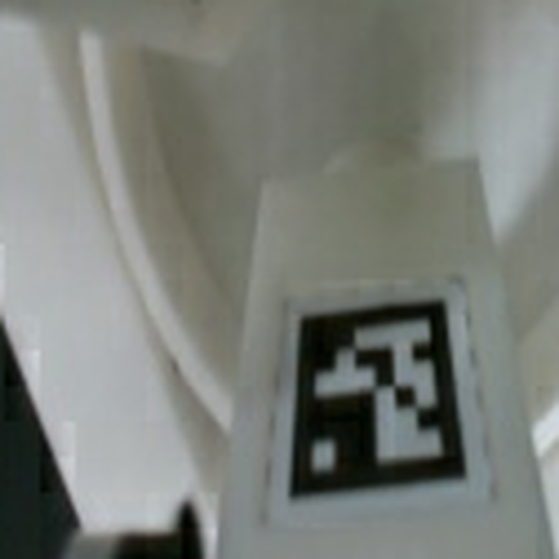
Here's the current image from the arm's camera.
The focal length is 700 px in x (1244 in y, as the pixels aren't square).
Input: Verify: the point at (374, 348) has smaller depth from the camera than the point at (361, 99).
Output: yep
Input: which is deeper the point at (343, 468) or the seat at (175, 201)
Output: the seat at (175, 201)
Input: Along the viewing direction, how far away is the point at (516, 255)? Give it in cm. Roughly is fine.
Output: roughly 13 centimeters
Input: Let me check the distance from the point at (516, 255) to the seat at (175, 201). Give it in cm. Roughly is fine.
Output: roughly 6 centimeters
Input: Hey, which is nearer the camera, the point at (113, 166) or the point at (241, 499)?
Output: the point at (241, 499)
